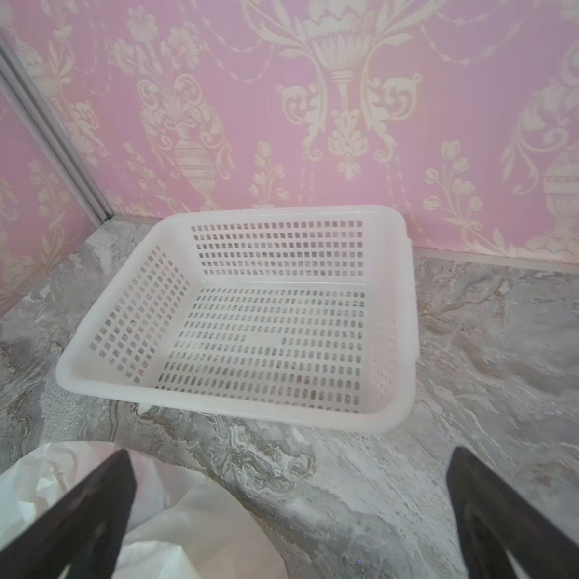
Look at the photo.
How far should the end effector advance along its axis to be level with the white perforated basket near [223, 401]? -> 5.5 inches
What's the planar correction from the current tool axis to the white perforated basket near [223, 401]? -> left 2.0 inches, down 4.6 inches
